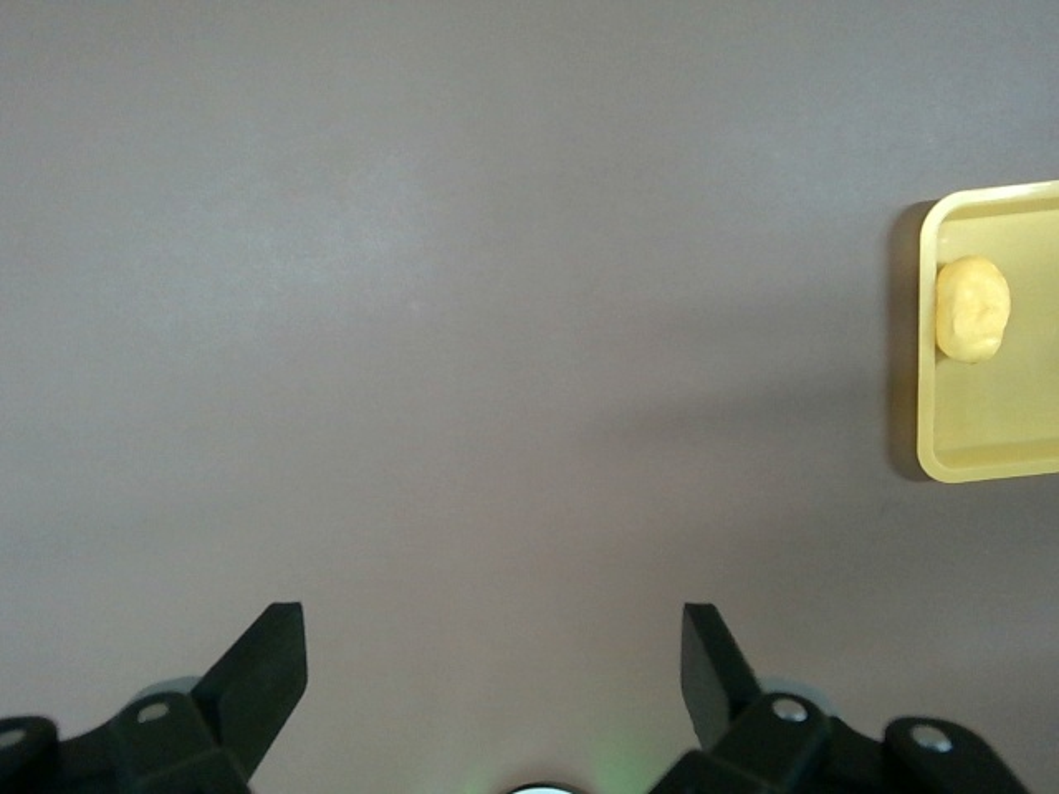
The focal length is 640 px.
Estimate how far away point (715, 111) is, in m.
0.554
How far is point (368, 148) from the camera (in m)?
0.566
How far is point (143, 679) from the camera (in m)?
0.675
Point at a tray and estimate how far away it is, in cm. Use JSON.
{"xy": [987, 414], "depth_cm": 60.3}
